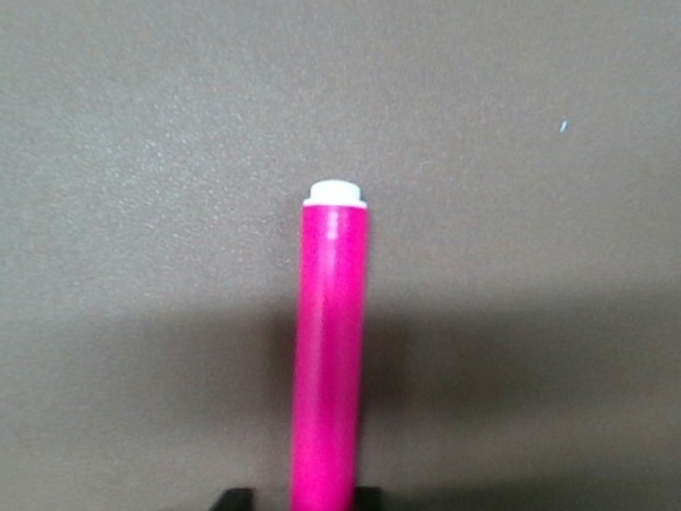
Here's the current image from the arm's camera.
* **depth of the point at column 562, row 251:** 15.6 cm
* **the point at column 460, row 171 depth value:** 15.4 cm
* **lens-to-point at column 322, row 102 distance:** 15.2 cm
